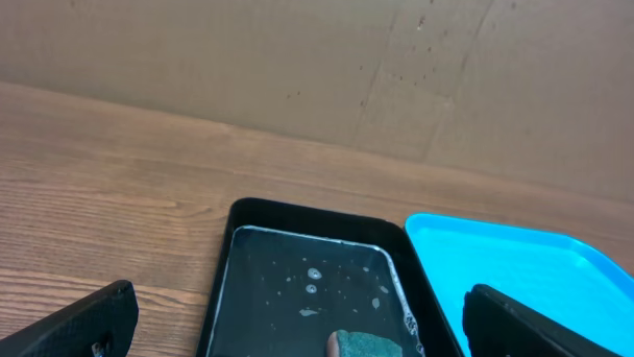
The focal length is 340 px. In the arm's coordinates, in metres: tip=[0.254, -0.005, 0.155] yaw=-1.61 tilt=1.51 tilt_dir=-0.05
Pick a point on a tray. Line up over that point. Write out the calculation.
Tray: pixel (311, 293)
Where the gripper would land: below the picture
Error right in the picture ≈ 0.046 m
Error up in the picture ≈ 0.146 m
Picture right, in the arm's axes = (cos(yaw), sin(yaw)) = (cos(-1.61), sin(-1.61)) = (-0.039, -0.999)
Picture up, in the arm's axes = (-sin(yaw), cos(yaw)) = (0.999, -0.039)
Move = error right × picture right + error up × picture up = 0.046 × (-0.039, -0.999) + 0.146 × (0.999, -0.039) = (0.144, -0.052) m
Goal = tip + move = (0.254, -0.005) + (0.144, -0.052) = (0.398, -0.057) m
Distance to move = √(0.144² + (-0.052)²) = 0.153 m
Lined up before moving (within 0.02 m)? 0.153 ≥ 0.02, so no
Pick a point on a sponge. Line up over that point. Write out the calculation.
Sponge: pixel (368, 349)
Where the gripper would land: below the picture
Error right in the picture ≈ 0.083 m
Error up in the picture ≈ 0.084 m
Picture right, in the arm's axes = (cos(yaw), sin(yaw)) = (cos(-1.61), sin(-1.61)) = (-0.039, -0.999)
Picture up, in the arm's axes = (-sin(yaw), cos(yaw)) = (0.999, -0.039)
Move = error right × picture right + error up × picture up = 0.083 × (-0.039, -0.999) + 0.084 × (0.999, -0.039) = (0.081, -0.086) m
Goal = tip + move = (0.254, -0.005) + (0.081, -0.086) = (0.335, -0.091) m
Distance to move = √(0.081² + (-0.086)²) = 0.118 m
Lined up before moving (within 0.02 m)? 0.118 ≥ 0.02, so no
